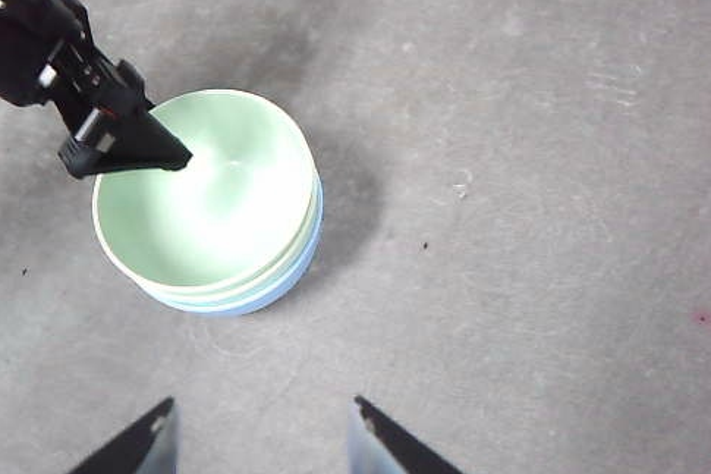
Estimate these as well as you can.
**Operator question: is the top green bowl at 203,226 to the gripper's left in this view? Answer yes or no.**
Yes.

**How much does the wrist need to advance for the fingertips to be even with the top green bowl at 203,226?**
To be level with the top green bowl at 203,226, the gripper must still advance 0.325 m.

